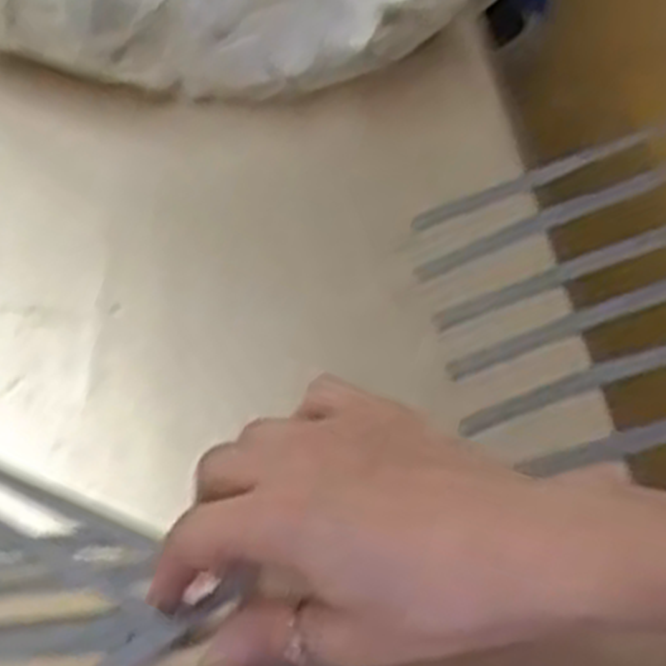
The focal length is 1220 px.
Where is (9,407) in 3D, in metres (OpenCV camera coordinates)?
(-0.131, 0.030, 0.491)

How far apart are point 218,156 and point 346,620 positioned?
9.89 inches

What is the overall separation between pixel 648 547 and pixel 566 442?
0.375 feet

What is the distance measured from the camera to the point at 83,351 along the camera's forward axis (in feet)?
1.668

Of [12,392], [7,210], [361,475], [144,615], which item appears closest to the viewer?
[361,475]

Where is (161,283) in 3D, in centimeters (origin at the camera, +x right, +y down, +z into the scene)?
(-7.4, -2.1, 52.2)

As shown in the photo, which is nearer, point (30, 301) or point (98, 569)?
point (98, 569)

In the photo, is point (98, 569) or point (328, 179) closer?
point (98, 569)

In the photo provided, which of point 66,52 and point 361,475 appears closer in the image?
point 361,475

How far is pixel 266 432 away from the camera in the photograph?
424 mm

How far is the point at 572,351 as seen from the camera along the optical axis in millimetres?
501

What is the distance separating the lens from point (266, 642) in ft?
1.351

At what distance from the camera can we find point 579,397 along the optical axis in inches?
19.19

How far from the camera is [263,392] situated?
1.579 ft

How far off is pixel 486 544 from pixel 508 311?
16.4cm

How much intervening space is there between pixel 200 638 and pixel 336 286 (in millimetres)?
158

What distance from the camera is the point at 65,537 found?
457mm

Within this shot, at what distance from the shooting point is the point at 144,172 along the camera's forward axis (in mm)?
556

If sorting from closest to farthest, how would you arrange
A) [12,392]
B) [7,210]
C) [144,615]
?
1. [144,615]
2. [12,392]
3. [7,210]

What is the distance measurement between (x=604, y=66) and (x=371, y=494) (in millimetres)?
1317

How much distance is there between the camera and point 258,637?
0.416 m

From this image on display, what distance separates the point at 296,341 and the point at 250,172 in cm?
9.8

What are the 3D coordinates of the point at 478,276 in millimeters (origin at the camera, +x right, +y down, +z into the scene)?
(61, -24, 522)
